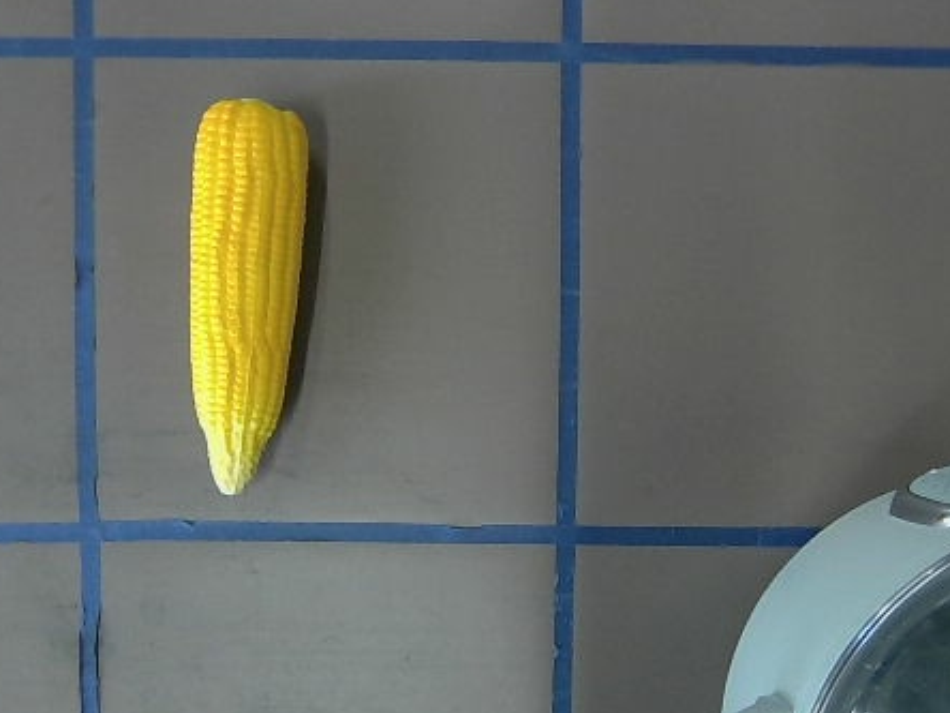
The maximum extent of the corn is roughly 0.183 m.
The breadth of the corn is about 0.047 m.
The corn has a depth from the camera of 0.447 m.
